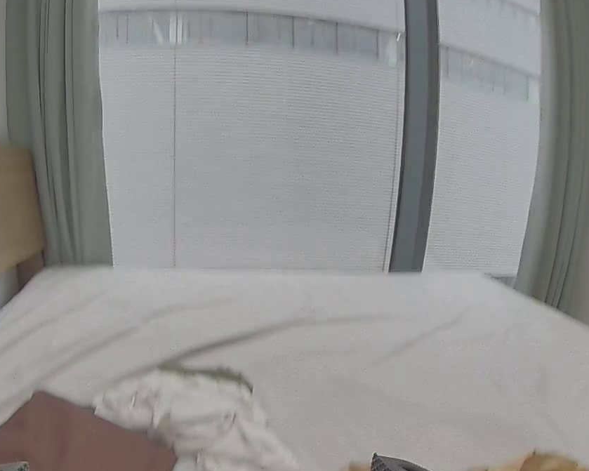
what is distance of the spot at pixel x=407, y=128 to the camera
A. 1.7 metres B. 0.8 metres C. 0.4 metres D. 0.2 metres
A. 1.7 metres
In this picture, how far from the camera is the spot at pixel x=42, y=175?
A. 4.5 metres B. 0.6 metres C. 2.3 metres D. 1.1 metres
D. 1.1 metres
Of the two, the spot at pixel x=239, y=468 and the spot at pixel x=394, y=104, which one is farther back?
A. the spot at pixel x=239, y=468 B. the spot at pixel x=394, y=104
B. the spot at pixel x=394, y=104
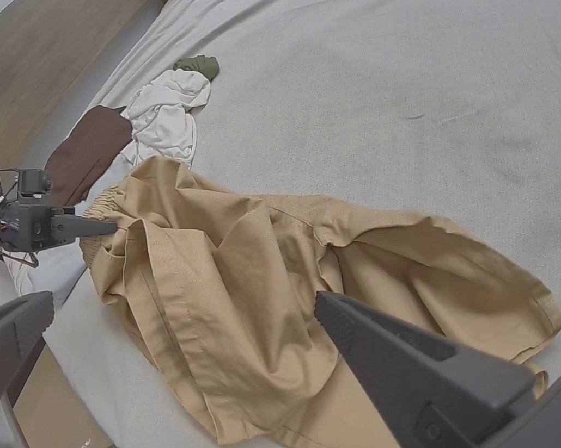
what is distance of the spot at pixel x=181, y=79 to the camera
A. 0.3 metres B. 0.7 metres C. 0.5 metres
C. 0.5 metres
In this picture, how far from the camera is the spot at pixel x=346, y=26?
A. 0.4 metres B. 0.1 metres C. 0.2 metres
A. 0.4 metres
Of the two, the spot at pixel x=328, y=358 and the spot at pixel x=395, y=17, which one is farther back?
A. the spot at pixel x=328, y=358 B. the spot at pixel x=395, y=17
B. the spot at pixel x=395, y=17
